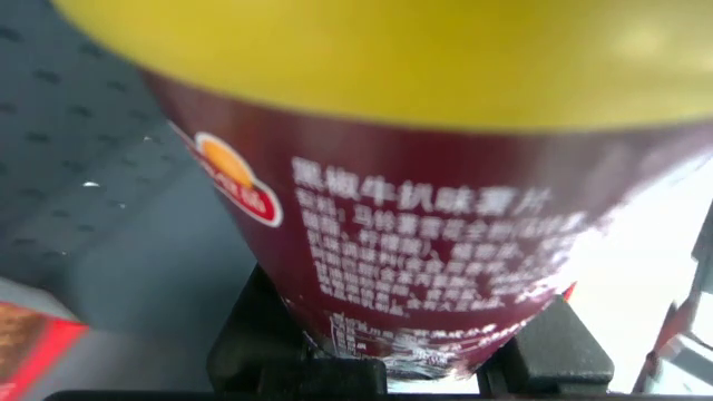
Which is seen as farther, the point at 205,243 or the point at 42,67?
the point at 205,243

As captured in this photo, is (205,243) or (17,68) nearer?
(17,68)

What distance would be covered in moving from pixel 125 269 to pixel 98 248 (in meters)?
0.028

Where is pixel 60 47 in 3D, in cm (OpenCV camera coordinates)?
(-14.6, -7.9, 18.2)

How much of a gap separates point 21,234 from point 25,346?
2.63 inches

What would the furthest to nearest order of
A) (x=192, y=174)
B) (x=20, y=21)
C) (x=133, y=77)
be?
(x=192, y=174) → (x=133, y=77) → (x=20, y=21)

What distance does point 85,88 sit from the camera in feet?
0.664

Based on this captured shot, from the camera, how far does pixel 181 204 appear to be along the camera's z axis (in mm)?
282

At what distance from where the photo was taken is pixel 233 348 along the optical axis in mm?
74

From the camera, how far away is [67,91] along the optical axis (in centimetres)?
19.6

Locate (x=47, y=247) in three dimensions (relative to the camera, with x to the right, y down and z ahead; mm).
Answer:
(-201, 29, 239)

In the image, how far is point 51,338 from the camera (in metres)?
0.214

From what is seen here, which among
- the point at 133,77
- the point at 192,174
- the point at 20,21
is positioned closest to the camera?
the point at 20,21

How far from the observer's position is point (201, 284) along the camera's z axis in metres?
0.252

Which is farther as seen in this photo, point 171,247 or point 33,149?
point 171,247

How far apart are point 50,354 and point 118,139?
0.138m

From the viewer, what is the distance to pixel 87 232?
25.7 centimetres

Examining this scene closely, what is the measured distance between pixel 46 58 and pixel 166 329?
6.57 inches

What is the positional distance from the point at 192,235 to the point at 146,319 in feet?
0.206

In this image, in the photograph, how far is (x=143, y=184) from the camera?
10.81 inches

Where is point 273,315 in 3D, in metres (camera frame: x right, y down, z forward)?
(-0.018, 0.024, 0.080)

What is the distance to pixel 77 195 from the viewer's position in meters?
0.235

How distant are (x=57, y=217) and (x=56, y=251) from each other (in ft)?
0.093
